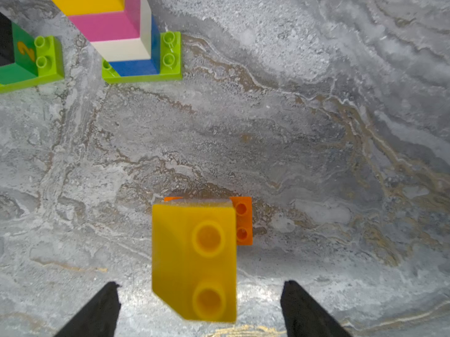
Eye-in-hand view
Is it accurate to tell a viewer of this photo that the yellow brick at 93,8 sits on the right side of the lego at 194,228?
no
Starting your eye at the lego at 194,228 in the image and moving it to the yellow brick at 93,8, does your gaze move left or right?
left
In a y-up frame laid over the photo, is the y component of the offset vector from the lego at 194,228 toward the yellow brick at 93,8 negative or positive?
positive
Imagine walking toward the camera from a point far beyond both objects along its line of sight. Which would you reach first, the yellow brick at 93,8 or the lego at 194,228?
the yellow brick
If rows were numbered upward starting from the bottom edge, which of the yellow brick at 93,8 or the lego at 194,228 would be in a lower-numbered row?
the lego
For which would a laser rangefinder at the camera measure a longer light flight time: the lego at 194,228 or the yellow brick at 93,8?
the yellow brick
